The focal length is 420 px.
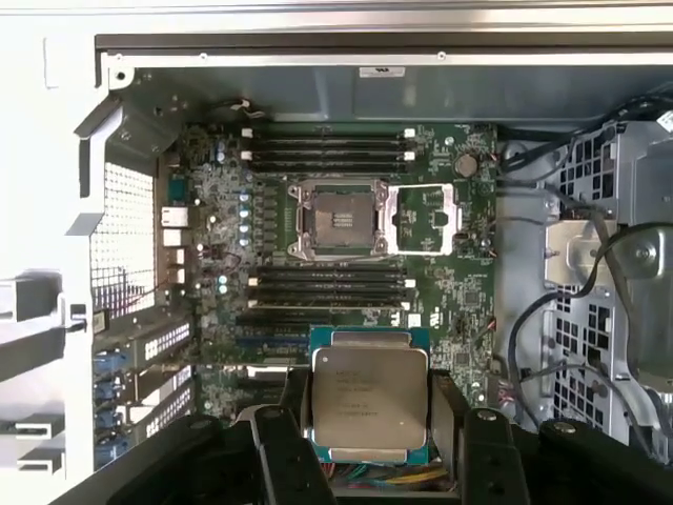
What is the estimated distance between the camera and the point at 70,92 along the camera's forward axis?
246 millimetres

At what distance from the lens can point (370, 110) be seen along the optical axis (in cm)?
36.3

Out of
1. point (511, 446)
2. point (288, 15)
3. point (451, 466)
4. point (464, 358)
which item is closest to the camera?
point (511, 446)

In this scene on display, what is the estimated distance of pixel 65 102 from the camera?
0.247 metres

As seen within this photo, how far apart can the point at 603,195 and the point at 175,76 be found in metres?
0.335

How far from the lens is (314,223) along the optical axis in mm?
392

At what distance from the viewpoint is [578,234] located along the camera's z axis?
310 millimetres

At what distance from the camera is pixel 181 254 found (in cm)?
38.1

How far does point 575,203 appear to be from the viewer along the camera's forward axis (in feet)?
1.177

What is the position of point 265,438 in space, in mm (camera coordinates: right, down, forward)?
(-17, 42, 97)

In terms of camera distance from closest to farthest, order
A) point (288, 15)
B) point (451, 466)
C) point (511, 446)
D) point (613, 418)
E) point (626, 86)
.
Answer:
point (511, 446) < point (451, 466) < point (288, 15) < point (626, 86) < point (613, 418)

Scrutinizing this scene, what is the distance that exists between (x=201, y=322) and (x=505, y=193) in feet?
1.055

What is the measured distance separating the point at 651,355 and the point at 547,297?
0.097 m

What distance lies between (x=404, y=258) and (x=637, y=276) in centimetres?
18.4

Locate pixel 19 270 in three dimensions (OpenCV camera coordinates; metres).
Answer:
(-0.327, 0.014, 0.423)

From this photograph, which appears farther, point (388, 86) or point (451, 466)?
point (388, 86)

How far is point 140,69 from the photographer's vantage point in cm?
25.0

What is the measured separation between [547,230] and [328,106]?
0.201 metres

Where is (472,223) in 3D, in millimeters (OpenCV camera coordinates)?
(128, -32, 392)

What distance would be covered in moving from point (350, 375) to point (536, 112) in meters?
0.321

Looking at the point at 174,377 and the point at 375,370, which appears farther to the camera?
the point at 174,377

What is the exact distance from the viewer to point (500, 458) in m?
0.089

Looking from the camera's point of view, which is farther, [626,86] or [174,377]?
[174,377]
